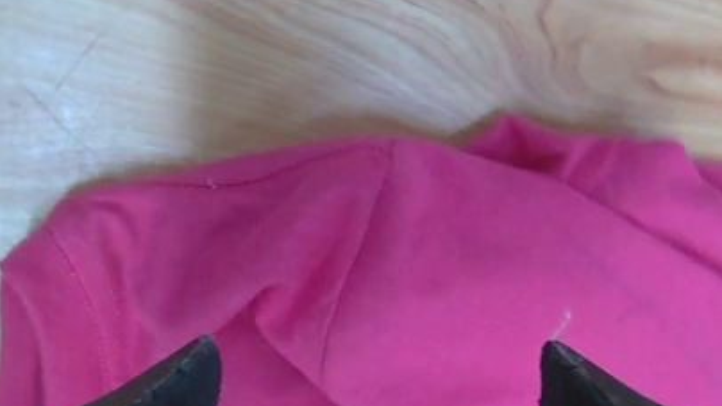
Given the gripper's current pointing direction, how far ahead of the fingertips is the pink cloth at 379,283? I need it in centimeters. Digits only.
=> 4.3
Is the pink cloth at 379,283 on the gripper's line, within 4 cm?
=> yep
